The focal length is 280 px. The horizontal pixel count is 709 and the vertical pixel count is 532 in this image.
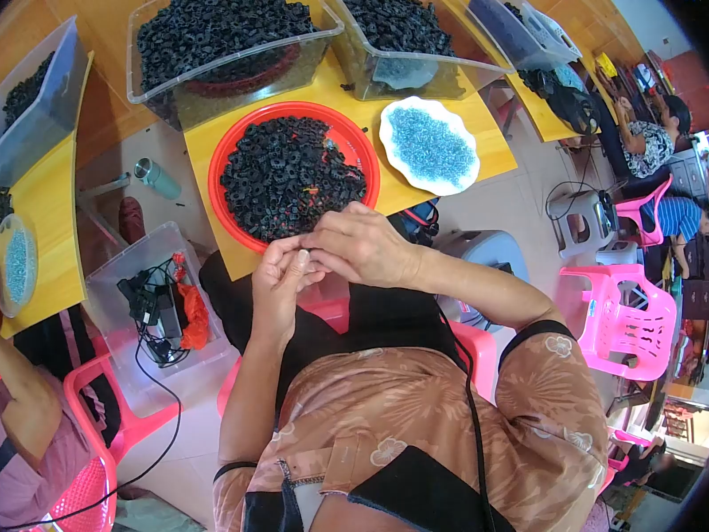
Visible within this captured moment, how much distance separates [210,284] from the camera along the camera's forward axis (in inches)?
17.66

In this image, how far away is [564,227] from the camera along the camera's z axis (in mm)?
1121

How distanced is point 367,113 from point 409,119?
0.074 meters

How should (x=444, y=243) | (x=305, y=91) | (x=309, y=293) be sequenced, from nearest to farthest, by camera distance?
(x=305, y=91) < (x=309, y=293) < (x=444, y=243)

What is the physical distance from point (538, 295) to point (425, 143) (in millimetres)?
289

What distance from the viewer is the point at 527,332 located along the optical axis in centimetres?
28.4

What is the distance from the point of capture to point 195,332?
53.9cm

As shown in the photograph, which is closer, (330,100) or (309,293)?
(330,100)

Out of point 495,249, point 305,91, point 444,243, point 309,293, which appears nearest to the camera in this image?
point 305,91

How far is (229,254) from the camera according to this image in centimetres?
35.8

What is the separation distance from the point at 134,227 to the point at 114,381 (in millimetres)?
529

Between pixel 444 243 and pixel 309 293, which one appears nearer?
pixel 309 293

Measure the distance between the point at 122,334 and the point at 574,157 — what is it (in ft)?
7.524

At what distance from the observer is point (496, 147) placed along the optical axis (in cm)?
48.8

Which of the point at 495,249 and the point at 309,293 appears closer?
the point at 495,249

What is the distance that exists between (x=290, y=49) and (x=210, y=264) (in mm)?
379

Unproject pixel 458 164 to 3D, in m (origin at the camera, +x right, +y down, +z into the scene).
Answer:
(0.177, -0.171, 0.420)

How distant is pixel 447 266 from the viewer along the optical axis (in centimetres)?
30.9

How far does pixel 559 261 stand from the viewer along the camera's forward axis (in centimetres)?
124.3

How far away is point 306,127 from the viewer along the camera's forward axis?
0.382m

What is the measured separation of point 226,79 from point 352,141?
0.695 ft

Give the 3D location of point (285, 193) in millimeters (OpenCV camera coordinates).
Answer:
(-92, -98, 356)

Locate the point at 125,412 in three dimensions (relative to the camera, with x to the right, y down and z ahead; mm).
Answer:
(-594, 388, 450)
